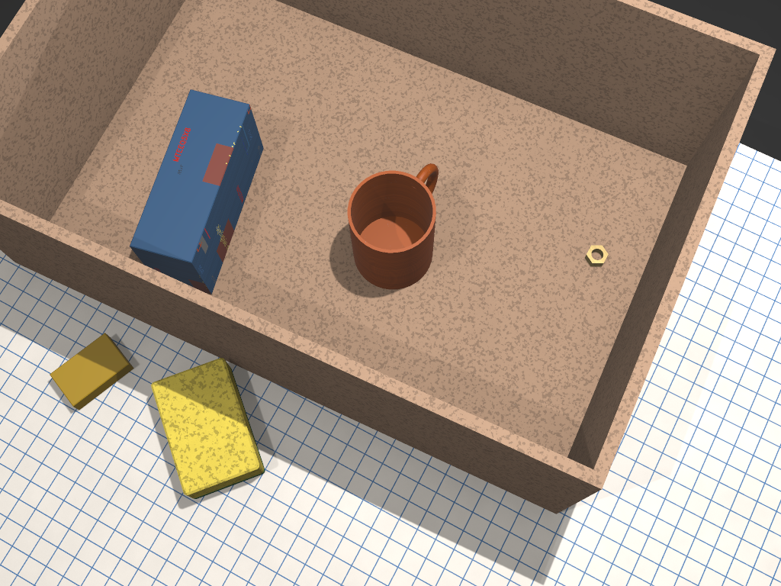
Query: I'd like to know the distance between the box at column 91, row 371 and the nut at column 599, row 250.
A: 52 cm
B: 87 cm
Result: A
Query: please estimate depth for the nut at column 599, row 250
A: 49 cm
B: 97 cm
Result: B
Query: Estimate the distance between the camera and the mug at column 393, row 225.
A: 209 cm
B: 99 cm
C: 47 cm
Result: B
Query: Please compare the surface at column 750, row 136 and the box at column 91, row 371 and say which is nearer to the camera.
A: the box at column 91, row 371
B: the surface at column 750, row 136
Result: A
Query: depth of the sponge at column 207, row 429
A: 89 cm
B: 49 cm
C: 164 cm
D: 299 cm
Result: A
